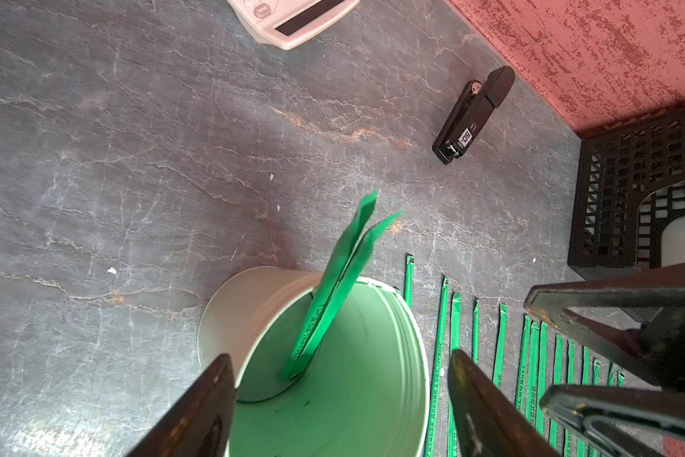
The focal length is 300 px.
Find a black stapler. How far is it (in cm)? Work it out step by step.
Pixel: (482, 96)
Endpoints: (438, 157), (503, 66)
Span in pixels = √((503 - 438)² + (157 - 66)²) = 112 px
Actual span ≈ 15.0 cm
Distance = focal length · actual span / span in pixels = 300 · 15.0 / 112 = 40.2 cm
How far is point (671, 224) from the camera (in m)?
0.50
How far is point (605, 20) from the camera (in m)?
0.44
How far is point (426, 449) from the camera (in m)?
0.33
